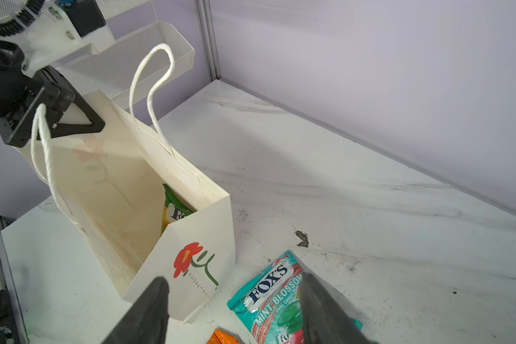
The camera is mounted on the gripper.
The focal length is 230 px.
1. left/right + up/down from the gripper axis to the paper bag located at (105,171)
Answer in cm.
Left: 18.1 centimetres, down: 8.2 centimetres
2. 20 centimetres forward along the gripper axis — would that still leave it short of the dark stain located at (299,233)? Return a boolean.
True
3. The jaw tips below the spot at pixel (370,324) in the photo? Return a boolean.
False
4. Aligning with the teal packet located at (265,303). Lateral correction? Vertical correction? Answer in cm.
Right: 5.4 centimetres, down: 25.0 centimetres
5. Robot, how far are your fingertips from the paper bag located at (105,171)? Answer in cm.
30.3 centimetres
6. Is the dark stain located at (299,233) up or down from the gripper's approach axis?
Down
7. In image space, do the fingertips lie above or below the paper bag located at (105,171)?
Below
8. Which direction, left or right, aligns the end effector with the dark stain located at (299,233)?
Right
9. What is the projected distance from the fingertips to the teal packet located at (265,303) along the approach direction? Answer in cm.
14.8 centimetres
